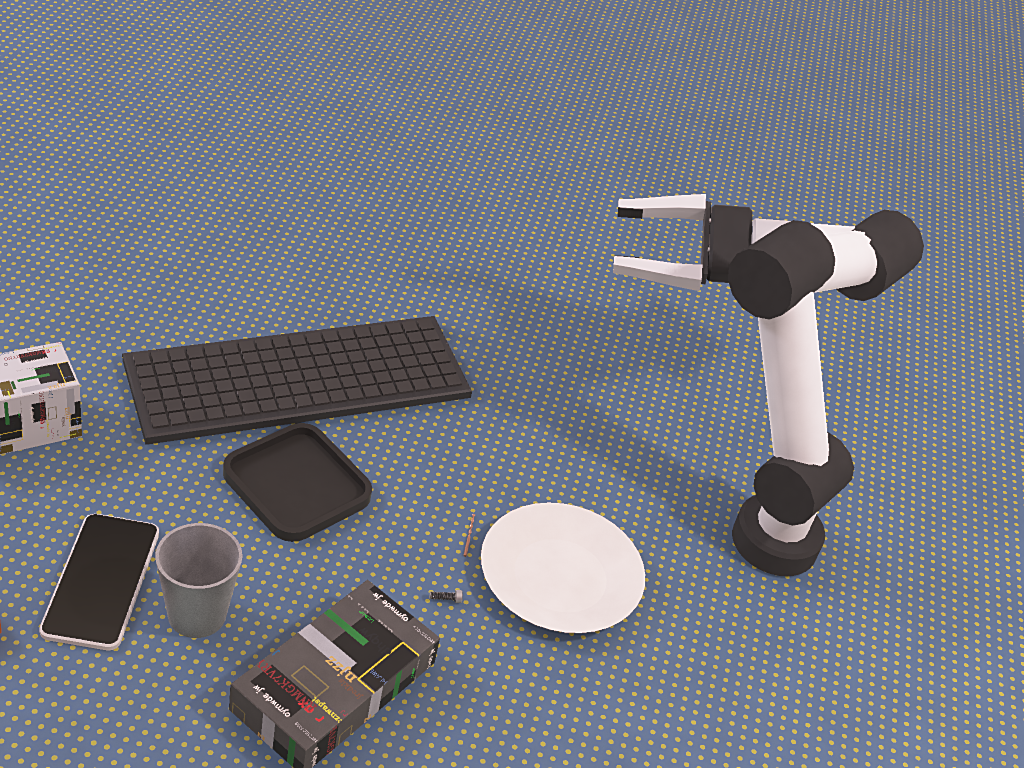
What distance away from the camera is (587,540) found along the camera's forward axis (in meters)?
1.460

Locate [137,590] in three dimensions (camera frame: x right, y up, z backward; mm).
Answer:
(-346, -191, -1321)

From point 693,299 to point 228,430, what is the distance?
0.628 metres

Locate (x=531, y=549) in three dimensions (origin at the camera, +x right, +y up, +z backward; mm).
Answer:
(20, -167, -1443)

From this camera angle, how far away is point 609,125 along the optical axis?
206.8 centimetres

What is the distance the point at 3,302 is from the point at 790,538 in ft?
2.926

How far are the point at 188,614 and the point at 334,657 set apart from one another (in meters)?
0.136

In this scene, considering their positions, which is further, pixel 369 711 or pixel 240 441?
pixel 240 441

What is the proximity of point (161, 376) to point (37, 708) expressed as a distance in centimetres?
41.1

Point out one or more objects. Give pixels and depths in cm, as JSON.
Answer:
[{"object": "bolt", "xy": [447, 596], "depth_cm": 137.6}, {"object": "keyboard", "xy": [291, 378], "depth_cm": 154.7}]

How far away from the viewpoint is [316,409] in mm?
1523

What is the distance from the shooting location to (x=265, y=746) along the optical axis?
1232mm

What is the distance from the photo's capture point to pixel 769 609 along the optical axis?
144.4 cm

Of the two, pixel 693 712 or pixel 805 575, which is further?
pixel 805 575

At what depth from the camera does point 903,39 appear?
243.1 centimetres

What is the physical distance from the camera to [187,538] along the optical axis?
129.2 centimetres

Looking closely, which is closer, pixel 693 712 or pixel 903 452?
pixel 693 712

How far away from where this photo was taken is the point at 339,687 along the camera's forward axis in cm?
124.1
